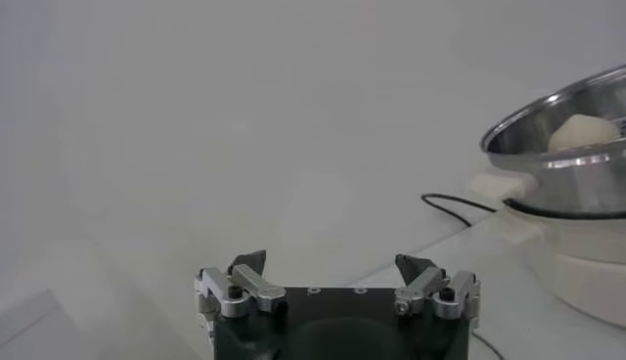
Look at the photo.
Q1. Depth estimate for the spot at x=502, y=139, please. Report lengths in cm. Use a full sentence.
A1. The camera is separated from the spot at x=502, y=139 by 45.4 cm.

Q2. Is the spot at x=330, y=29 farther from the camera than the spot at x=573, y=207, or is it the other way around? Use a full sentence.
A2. In terms of distance to the camera, between the spot at x=330, y=29 and the spot at x=573, y=207 the larger belongs to the spot at x=330, y=29.

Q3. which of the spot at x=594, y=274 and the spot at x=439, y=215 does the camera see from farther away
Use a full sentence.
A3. Between the spot at x=594, y=274 and the spot at x=439, y=215, the object deeper in the scene is the spot at x=439, y=215.

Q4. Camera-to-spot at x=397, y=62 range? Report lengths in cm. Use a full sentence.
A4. Relative to the camera, the spot at x=397, y=62 sits at a depth of 61.0 cm.

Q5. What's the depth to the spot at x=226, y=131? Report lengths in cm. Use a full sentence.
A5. The distance between the lens and the spot at x=226, y=131 is 59.6 cm.

